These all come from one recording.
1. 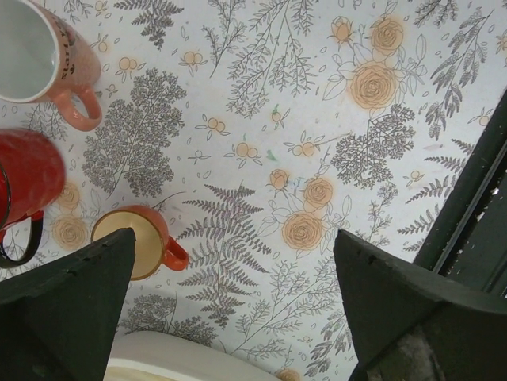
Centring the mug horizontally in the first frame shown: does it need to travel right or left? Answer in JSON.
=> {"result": "right"}
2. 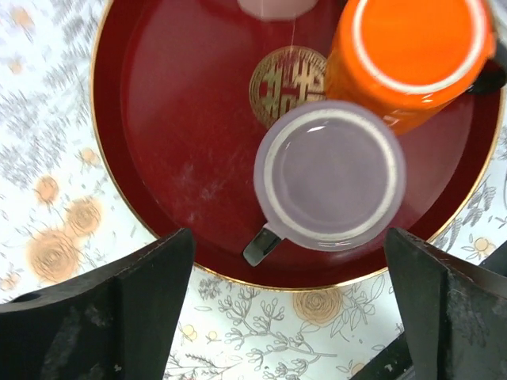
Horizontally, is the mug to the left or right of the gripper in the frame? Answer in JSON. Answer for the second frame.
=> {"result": "right"}
